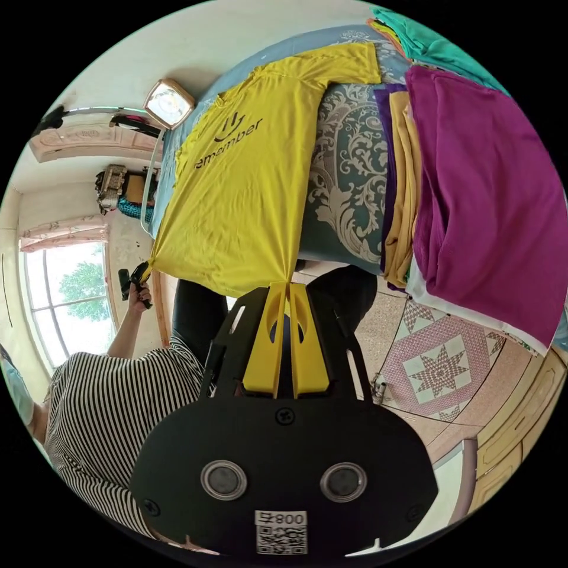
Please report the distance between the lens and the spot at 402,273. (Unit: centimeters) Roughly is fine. about 18 centimeters
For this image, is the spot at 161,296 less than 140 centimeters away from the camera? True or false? false
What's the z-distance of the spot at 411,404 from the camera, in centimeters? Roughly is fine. about 67 centimeters
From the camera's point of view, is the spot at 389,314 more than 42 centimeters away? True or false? true
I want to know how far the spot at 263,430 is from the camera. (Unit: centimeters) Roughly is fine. about 4 centimeters
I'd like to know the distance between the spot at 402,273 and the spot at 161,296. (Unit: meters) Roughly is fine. about 4.08 meters
